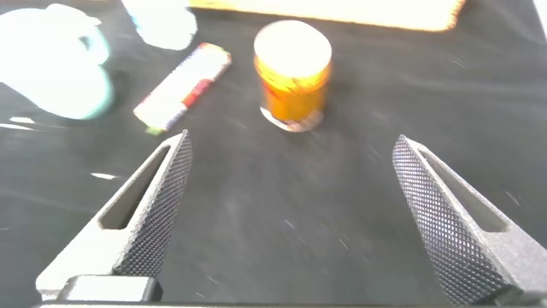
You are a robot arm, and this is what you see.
> For my lab report, what is the width of the gold can @ (293, 76)?
Approximately 65 millimeters.
> From end to end, how long is the gold can @ (293, 76)?
Approximately 110 millimeters.
> Can you tell how far the gold can @ (293, 76) is from the camera?
Approximately 235 millimeters.
